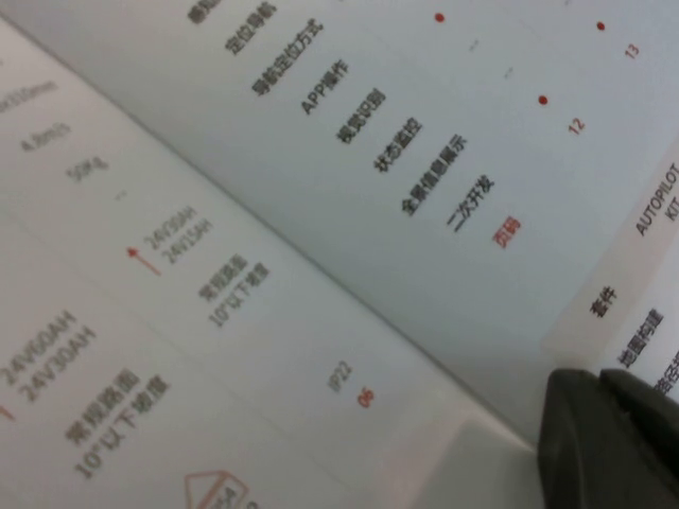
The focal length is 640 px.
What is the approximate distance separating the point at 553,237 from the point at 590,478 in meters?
0.066

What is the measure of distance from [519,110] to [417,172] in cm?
2.7

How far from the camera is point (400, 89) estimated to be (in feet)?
0.421

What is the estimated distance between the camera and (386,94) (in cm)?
12.7

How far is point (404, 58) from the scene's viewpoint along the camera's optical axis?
0.427 feet

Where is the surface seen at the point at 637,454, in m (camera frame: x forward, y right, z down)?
(0.077, 0.036, 0.022)

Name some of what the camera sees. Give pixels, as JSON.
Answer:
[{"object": "paper", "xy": [318, 212]}]

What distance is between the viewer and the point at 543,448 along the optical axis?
0.359 feet

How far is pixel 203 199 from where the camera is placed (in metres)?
0.116

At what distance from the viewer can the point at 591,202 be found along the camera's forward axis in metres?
0.130

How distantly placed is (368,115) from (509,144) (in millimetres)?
29

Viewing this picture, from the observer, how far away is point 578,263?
12.6 centimetres

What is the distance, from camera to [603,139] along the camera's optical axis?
13.4 cm

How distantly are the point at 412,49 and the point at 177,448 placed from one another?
0.289ft

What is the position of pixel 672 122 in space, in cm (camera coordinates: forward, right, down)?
(13.8, 7.1, -3.1)
